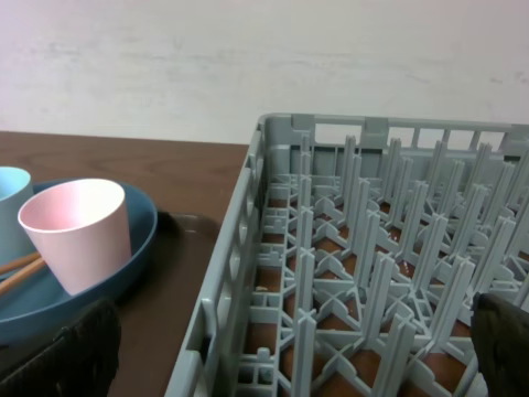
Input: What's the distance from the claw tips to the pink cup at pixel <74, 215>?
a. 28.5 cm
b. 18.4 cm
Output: a.
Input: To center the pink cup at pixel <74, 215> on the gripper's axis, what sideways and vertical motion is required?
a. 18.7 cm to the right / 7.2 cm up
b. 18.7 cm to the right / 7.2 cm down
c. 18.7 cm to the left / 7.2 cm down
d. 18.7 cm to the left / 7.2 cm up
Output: c.
